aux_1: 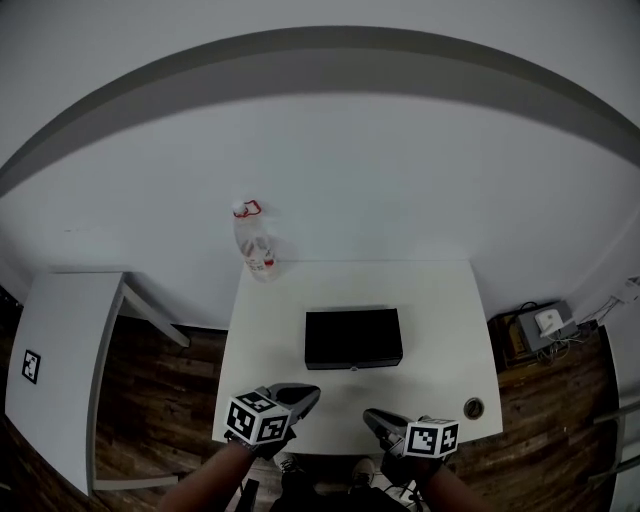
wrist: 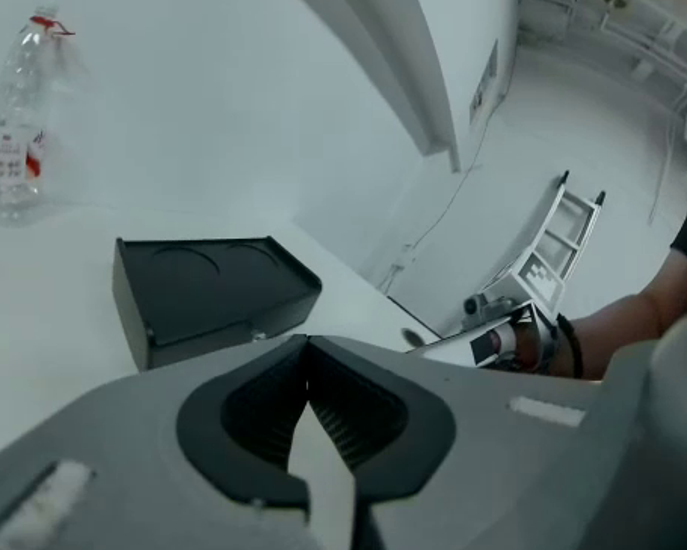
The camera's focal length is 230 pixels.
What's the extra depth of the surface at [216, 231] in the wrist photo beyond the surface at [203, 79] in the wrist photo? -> The depth gap between the surface at [203, 79] in the wrist photo and the farther surface at [216, 231] in the wrist photo is 17.5 centimeters.
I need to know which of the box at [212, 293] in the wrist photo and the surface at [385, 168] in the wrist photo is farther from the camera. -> In terms of distance to the camera, between the box at [212, 293] in the wrist photo and the surface at [385, 168] in the wrist photo the larger belongs to the surface at [385, 168] in the wrist photo.
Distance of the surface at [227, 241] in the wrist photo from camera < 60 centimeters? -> Yes.
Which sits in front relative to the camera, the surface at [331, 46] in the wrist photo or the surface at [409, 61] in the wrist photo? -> Between the surface at [331, 46] in the wrist photo and the surface at [409, 61] in the wrist photo, the one closer to the camera is the surface at [331, 46] in the wrist photo.
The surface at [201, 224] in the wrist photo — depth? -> The estimated depth of the surface at [201, 224] in the wrist photo from the camera is 42.0 centimeters.
